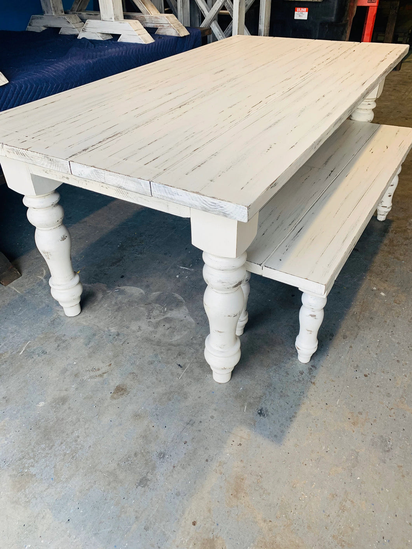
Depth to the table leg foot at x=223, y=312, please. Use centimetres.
The table leg foot at x=223, y=312 sits about 218.5 cm away.
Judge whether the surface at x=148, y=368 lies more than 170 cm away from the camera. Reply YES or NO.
YES
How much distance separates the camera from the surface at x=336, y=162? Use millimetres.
Estimated at 2682 mm.
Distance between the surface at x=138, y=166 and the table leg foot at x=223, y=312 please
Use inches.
approx 22.5 in
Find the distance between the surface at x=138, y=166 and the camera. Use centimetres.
Somewhere near 204.2 cm.
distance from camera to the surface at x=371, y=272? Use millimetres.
Somewhere near 2857 mm.
